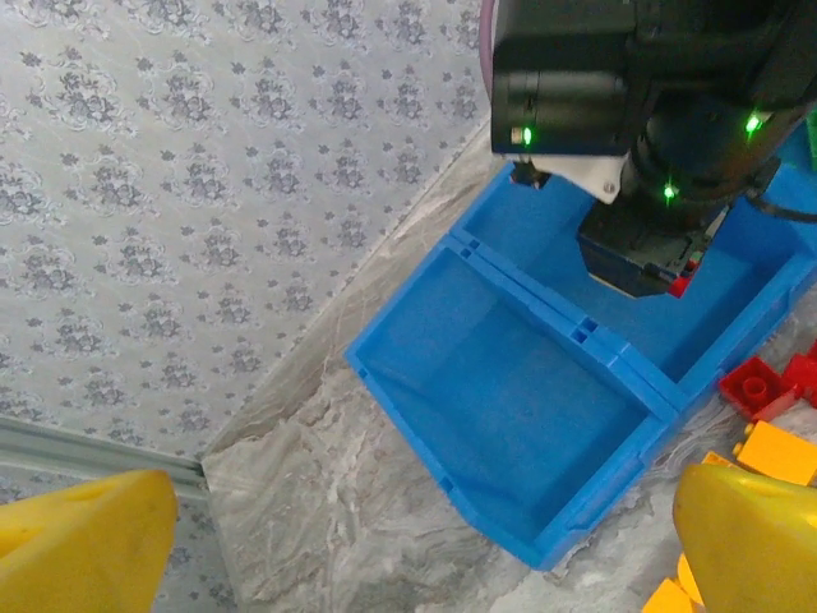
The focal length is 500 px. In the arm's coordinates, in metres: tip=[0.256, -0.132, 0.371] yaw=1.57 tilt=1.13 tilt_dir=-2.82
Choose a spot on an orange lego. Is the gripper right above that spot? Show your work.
Orange lego: at (772, 452)
Spot straight below the gripper: (710, 597)
Error right in the image ~ 0.065 m
Error up in the image ~ 0.079 m
Image right, in the arm's axes = (cos(yaw), sin(yaw)) = (cos(1.57), sin(1.57)) = (0.001, 1.000)
Image up, in the arm's axes = (-sin(yaw), cos(yaw)) = (-1.000, 0.001)
Move = error right * image right + error up * image up = 0.065 * (0.001, 1.000) + 0.079 * (-1.000, 0.001) = (-0.079, 0.065) m
Goal = tip + move = (0.256, -0.132) + (-0.079, 0.065) = (0.177, -0.067) m
Distance to move = sqrt((-0.079)**2 + 0.065**2) = 0.102 m
Lined up (within 0.02 m)? 0.102 >= 0.02, so no
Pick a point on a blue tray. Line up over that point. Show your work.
Blue tray: at (538, 386)
Spot straight below the gripper: (710, 597)
Error right in the image ~ -0.095 m
Error up in the image ~ 0.176 m
Image right, in the arm's axes = (cos(yaw), sin(yaw)) = (cos(1.57), sin(1.57)) = (0.001, 1.000)
Image up, in the arm's axes = (-sin(yaw), cos(yaw)) = (-1.000, 0.001)
Move = error right * image right + error up * image up = -0.095 * (0.001, 1.000) + 0.176 * (-1.000, 0.001) = (-0.176, -0.095) m
Goal = tip + move = (0.256, -0.132) + (-0.176, -0.095) = (0.080, -0.227) m
Distance to move = sqrt((-0.176)**2 + (-0.095)**2) = 0.200 m
Already lined up (within 0.02 m)? 0.200 >= 0.02, so no
